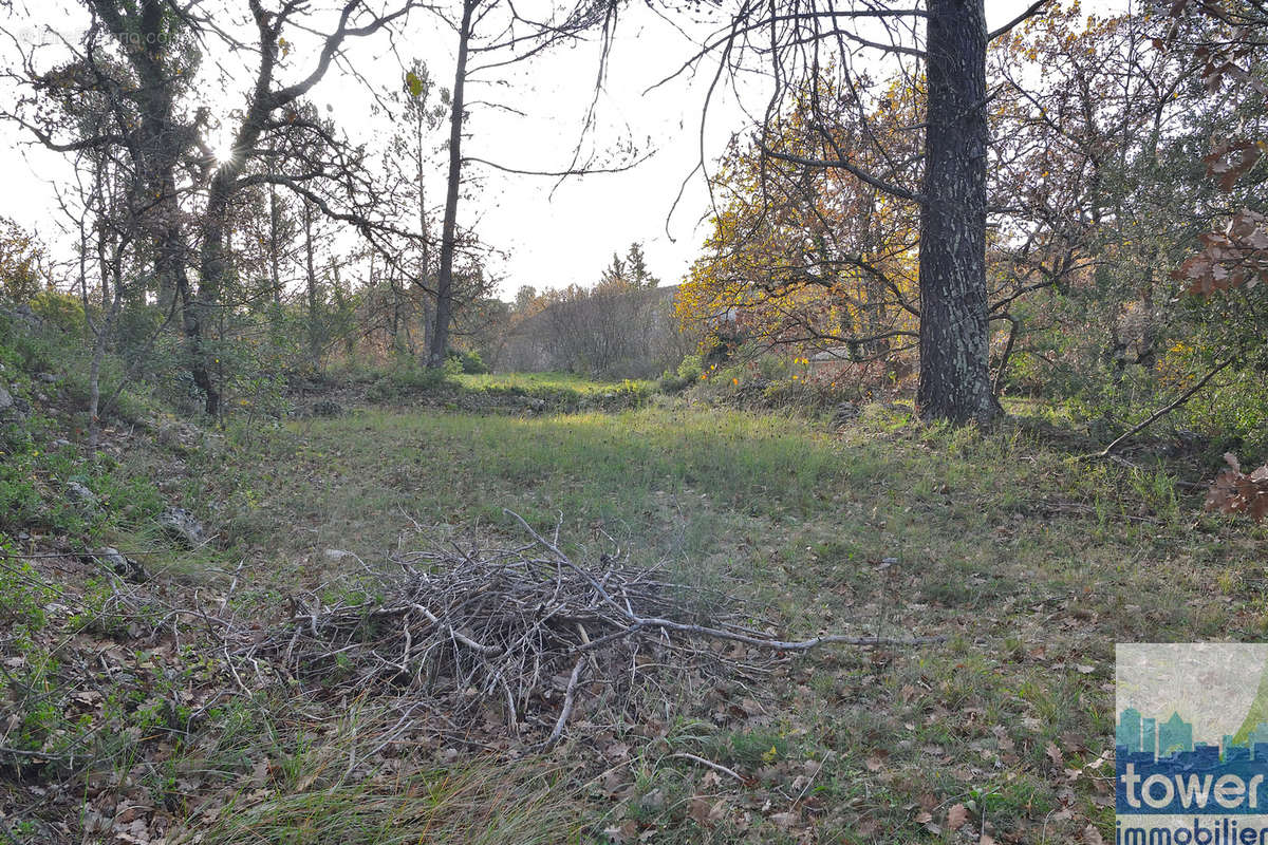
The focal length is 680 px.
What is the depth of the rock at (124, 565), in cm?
451.2
